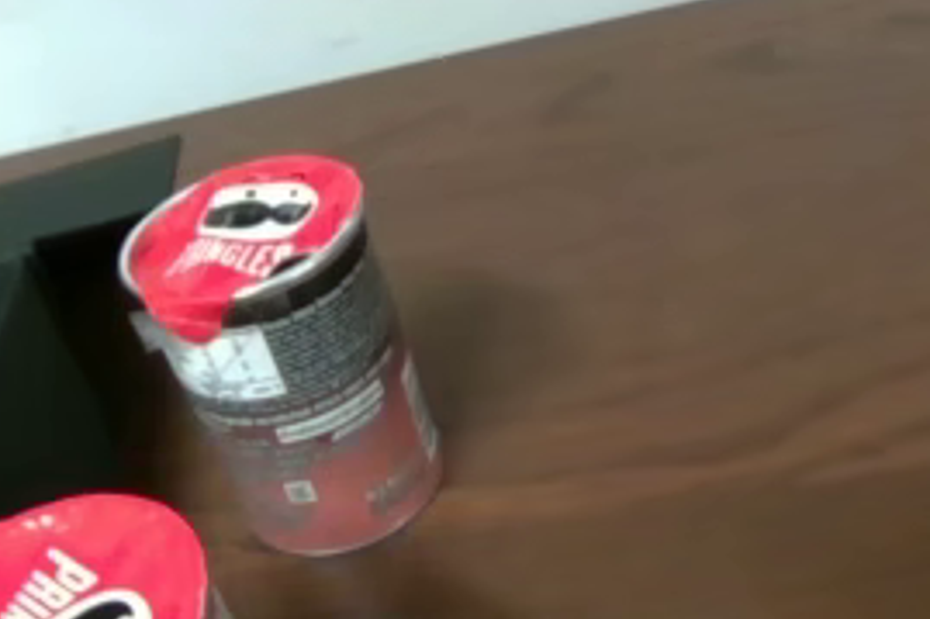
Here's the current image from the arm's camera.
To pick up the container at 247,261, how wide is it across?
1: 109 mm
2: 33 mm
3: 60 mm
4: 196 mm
3

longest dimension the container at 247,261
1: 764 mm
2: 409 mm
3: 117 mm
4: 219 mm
3

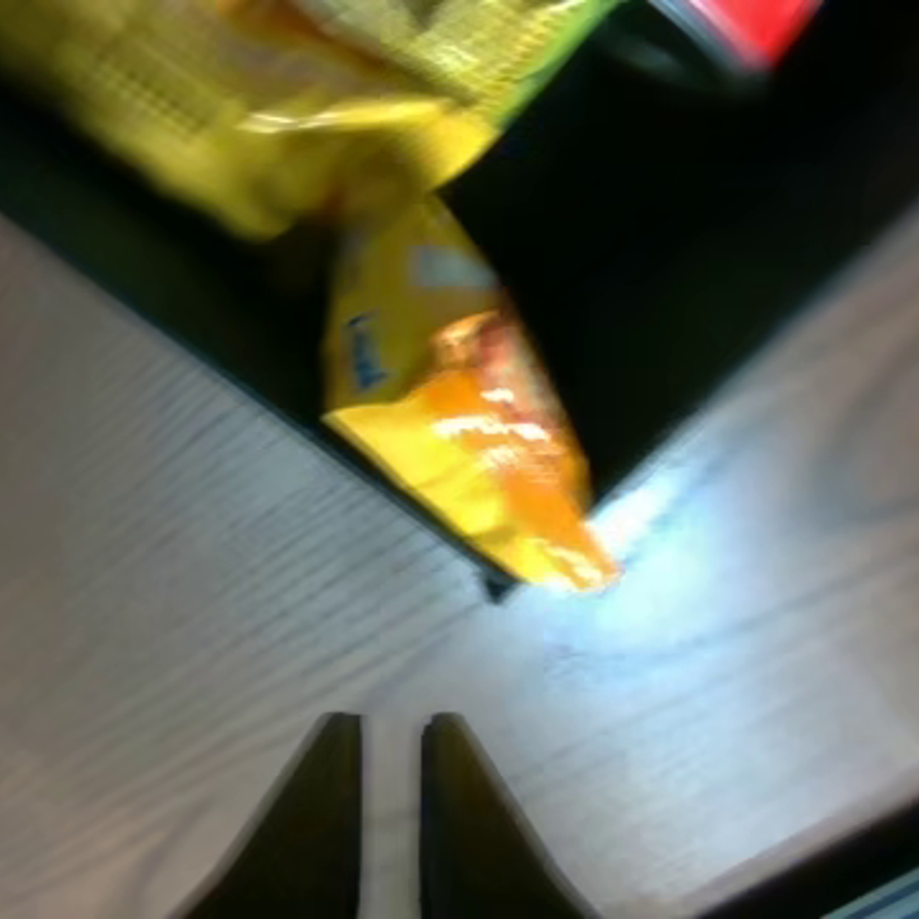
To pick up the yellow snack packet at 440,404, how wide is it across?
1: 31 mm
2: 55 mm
1

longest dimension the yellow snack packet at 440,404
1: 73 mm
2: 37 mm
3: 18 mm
1

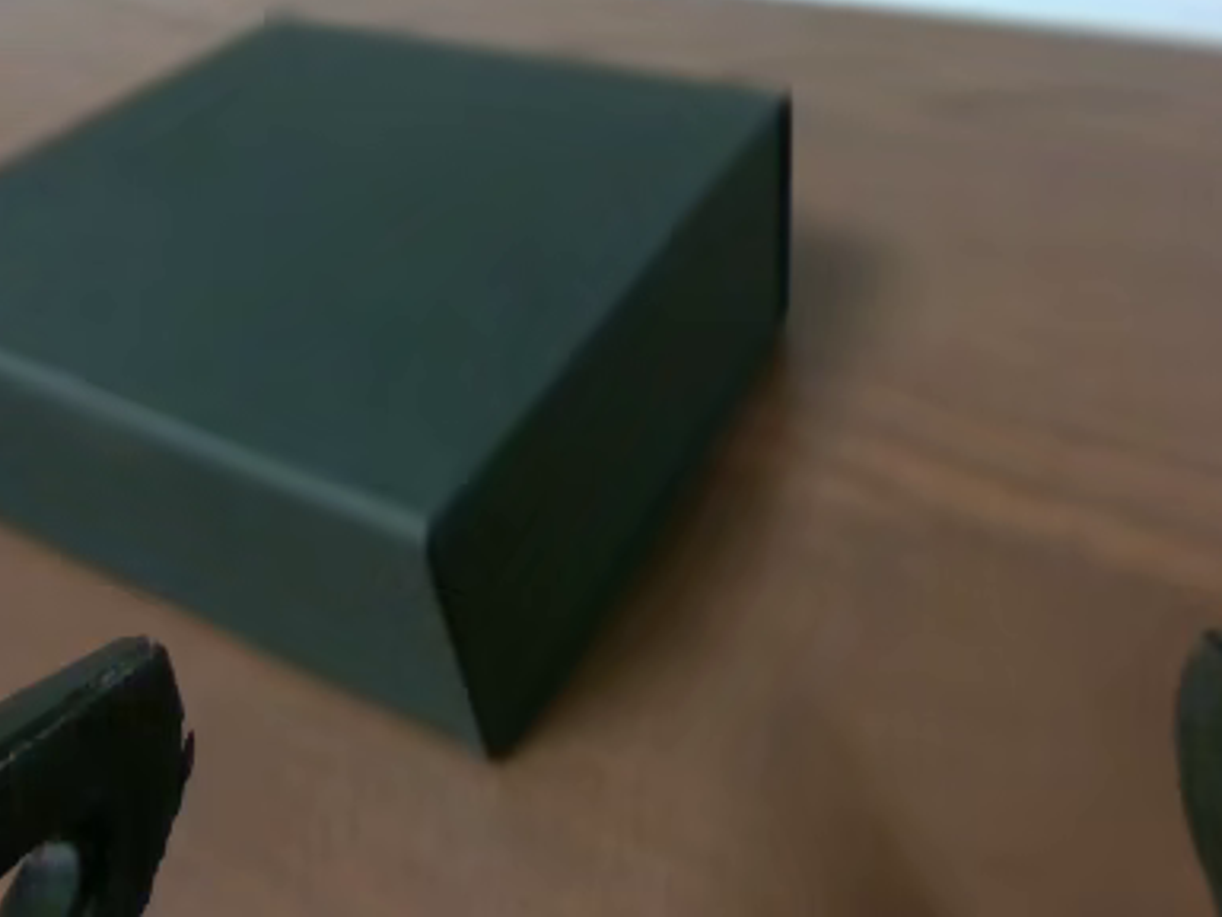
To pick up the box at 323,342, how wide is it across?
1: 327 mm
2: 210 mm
2

